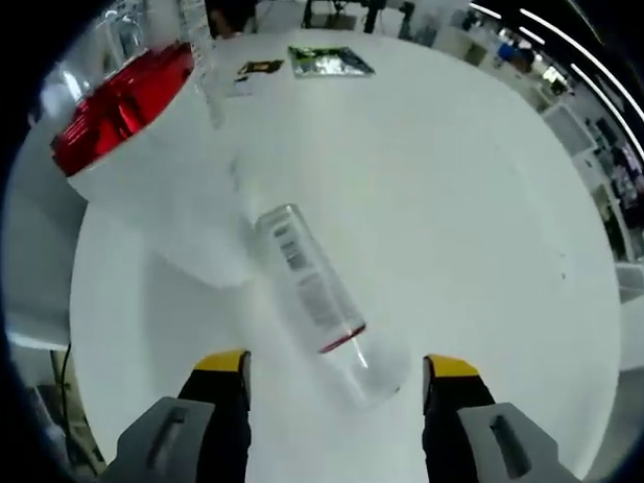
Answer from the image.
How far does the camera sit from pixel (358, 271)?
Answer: Depth: 14.6 centimeters.
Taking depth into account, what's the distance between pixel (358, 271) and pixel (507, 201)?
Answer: The distance is about 20.7 centimeters.
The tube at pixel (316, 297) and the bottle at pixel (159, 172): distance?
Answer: That's roughly 20.3 centimeters.
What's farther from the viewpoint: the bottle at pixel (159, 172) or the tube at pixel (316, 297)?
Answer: The farther one is the bottle.
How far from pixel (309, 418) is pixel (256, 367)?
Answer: Looks like 4.8 centimeters.
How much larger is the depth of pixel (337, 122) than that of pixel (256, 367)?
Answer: My estimate is 8.6 centimeters.
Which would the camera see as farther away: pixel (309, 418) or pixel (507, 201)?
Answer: Looks like pixel (507, 201).
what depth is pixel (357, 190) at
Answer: About 17.1 centimeters from the camera.
